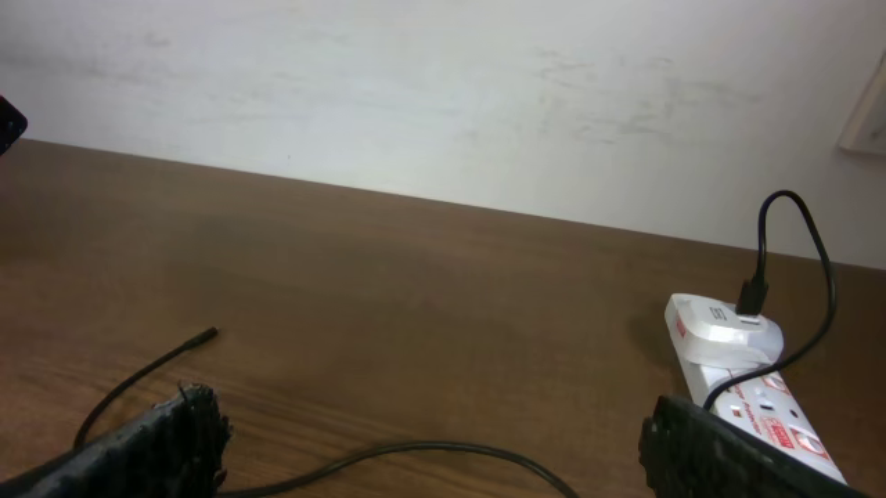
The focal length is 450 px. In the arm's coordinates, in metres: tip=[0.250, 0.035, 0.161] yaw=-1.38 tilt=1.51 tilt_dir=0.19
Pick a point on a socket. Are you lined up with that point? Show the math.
Socket: pixel (741, 372)
Where the gripper would land if it went straight down: below the picture
Offset right in the picture ≈ 0.231 m
Offset up in the picture ≈ 0.180 m
Picture right, in the arm's axes = (cos(yaw), sin(yaw)) = (cos(-1.38), sin(-1.38)) = (0.190, -0.982)
Picture up, in the arm's axes = (-sin(yaw), cos(yaw)) = (0.982, 0.190)
Move = offset right * picture right + offset up * picture up = 0.231 * (0.190, -0.982) + 0.180 * (0.982, 0.190) = (0.221, -0.193) m
New position = tip + move = (0.250, 0.035) + (0.221, -0.193) = (0.471, -0.158) m
Length of the move = sqrt(0.221^2 + (-0.193)^2) = 0.293 m
Lined up (within 0.02 m)? 0.293 >= 0.02, so no
